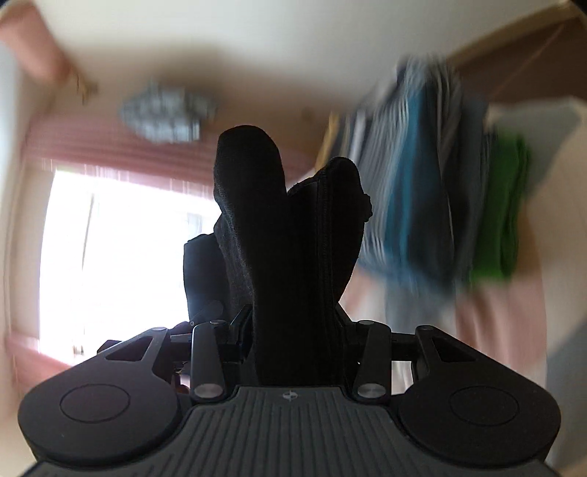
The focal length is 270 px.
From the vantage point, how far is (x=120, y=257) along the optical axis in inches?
97.55

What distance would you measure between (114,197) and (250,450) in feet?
10.18

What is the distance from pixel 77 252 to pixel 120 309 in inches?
30.28

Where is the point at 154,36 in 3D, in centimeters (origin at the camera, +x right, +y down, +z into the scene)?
(-77.8, -120.6, 105.6)

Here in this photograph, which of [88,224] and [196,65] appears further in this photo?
[88,224]

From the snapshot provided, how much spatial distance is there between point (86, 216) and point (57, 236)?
445mm

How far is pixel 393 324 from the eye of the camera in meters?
0.34

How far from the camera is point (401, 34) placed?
0.87 m

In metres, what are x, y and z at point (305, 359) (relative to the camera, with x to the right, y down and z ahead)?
(0.005, 0.036, 0.085)

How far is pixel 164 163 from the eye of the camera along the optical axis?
68.71 inches

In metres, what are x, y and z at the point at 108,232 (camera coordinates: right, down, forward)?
(-1.927, -0.171, 2.431)

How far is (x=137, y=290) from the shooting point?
2516 mm

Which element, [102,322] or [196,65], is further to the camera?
[102,322]

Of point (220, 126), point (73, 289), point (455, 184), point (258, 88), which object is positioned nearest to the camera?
point (455, 184)

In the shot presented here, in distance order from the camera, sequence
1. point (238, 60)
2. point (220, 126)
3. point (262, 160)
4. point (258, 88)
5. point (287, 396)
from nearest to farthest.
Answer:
point (287, 396)
point (262, 160)
point (238, 60)
point (258, 88)
point (220, 126)

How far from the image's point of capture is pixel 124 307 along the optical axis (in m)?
2.43

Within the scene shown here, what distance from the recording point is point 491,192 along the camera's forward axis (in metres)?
0.21

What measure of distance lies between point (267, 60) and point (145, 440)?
1.65 meters

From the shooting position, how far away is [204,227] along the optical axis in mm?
2732

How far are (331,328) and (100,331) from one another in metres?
3.07

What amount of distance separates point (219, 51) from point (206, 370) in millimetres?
1673

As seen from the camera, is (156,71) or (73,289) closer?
(156,71)

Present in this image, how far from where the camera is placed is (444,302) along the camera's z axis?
0.891 ft
